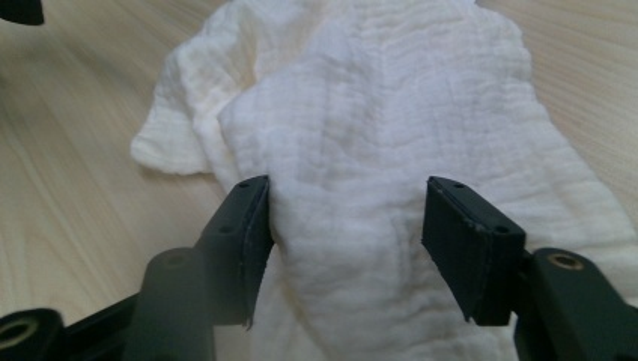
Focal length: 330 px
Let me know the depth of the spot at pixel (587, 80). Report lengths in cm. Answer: 16.2 centimetres
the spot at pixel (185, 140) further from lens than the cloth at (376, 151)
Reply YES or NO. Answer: YES
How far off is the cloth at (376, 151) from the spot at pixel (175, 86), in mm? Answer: 111 millimetres
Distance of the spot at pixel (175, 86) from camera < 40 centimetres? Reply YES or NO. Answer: YES
